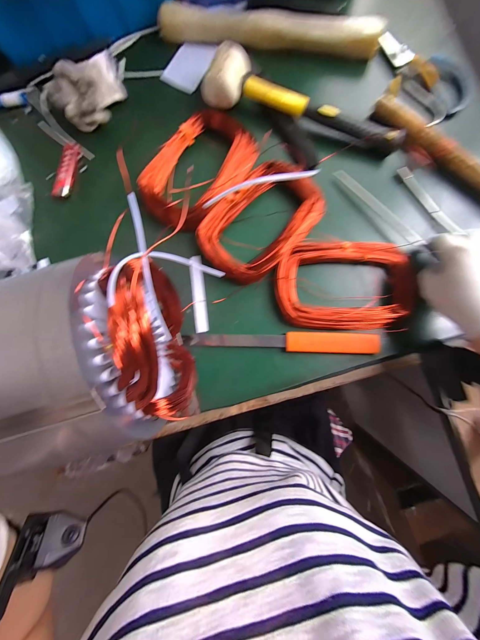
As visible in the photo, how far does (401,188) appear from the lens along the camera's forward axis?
1.079 feet

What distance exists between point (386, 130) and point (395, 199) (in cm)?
9.0

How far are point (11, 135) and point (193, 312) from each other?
16.62 inches

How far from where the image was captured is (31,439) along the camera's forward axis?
0.532ft

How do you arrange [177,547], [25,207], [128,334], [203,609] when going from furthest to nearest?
1. [25,207]
2. [177,547]
3. [203,609]
4. [128,334]

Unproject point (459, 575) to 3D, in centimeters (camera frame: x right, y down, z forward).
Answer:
(19.2, 22.4, 20.1)

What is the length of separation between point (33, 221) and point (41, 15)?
298mm

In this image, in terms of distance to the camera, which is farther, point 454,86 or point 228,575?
point 454,86

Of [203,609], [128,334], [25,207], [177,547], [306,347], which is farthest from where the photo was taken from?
[25,207]

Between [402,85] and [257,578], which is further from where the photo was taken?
[402,85]

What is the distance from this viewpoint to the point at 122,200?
14.26 inches

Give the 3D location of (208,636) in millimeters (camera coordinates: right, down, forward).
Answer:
(-22, 219, 159)

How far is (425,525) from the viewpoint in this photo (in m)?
0.758

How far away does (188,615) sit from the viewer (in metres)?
0.170

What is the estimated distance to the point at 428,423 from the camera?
0.537m

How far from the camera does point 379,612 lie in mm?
154

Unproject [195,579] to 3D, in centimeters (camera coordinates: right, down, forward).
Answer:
(-3.5, 20.8, 18.4)

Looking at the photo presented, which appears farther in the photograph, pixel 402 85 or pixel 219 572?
pixel 402 85

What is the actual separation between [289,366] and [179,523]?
7.97 inches

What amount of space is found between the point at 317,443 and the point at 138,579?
0.319m

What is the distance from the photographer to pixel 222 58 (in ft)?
0.974

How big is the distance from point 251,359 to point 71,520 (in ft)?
0.753

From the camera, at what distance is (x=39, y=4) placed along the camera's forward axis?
31.6cm
